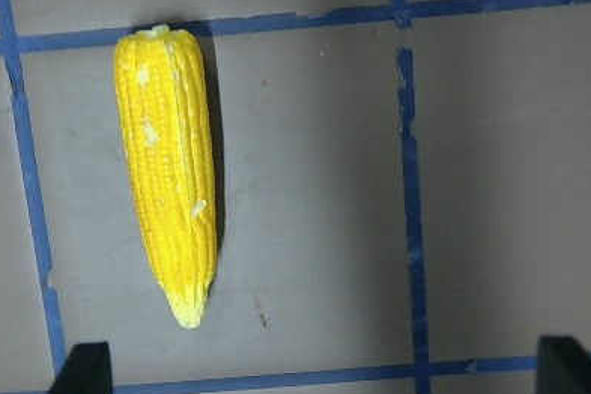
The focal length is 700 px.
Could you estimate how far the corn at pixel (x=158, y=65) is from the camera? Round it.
37 cm from the camera.
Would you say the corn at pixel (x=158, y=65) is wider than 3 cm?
Yes
